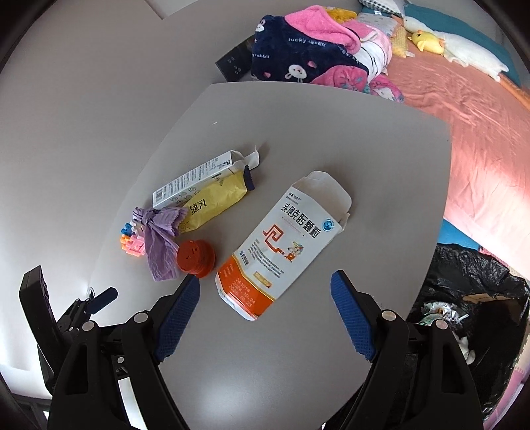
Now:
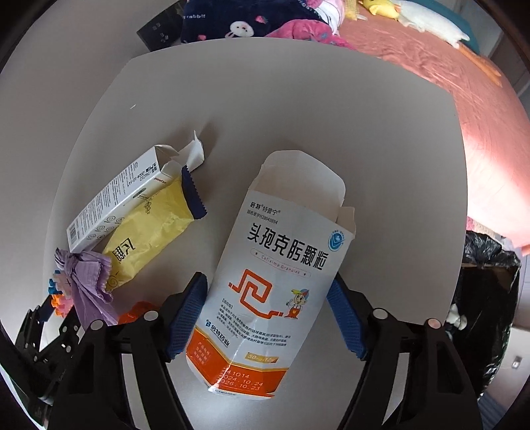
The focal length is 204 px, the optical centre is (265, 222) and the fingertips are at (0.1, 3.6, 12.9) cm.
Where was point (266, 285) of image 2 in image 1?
[280, 233]
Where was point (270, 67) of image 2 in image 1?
[311, 109]
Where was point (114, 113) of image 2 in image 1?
[199, 125]
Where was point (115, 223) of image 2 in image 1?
[194, 192]
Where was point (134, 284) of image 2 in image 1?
[197, 232]
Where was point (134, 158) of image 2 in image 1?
[216, 156]
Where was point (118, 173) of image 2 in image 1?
[204, 163]
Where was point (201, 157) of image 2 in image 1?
[257, 162]
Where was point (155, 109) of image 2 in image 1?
[230, 128]
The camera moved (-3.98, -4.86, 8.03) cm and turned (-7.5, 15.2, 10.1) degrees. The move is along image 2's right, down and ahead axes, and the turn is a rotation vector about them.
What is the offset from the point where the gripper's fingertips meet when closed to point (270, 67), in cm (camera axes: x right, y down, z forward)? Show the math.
Same point in image 1: (311, 109)
Lens distortion: too large to triangulate
Depth ≈ 15.1 cm
Right of the camera ≈ 0.5 cm
Down from the camera ≈ -14.7 cm
From the fingertips = (right, down, depth) - fingertips = (0.5, -14.7, 15.1) - (0.1, 3.6, 12.9) = (0.4, -18.3, 2.2) cm
Between the fingers? no
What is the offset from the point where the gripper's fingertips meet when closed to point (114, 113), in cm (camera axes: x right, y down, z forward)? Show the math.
Same point in image 1: (199, 125)
Lens distortion: too large to triangulate
Depth ≈ 17.9 cm
Right of the camera ≈ -19.4 cm
Down from the camera ≈ -14.0 cm
From the fingertips = (right, down, depth) - fingertips = (-19.4, -14.0, 17.9) - (0.1, 3.6, 12.9) = (-19.5, -17.6, 5.0) cm
Between the fingers? no
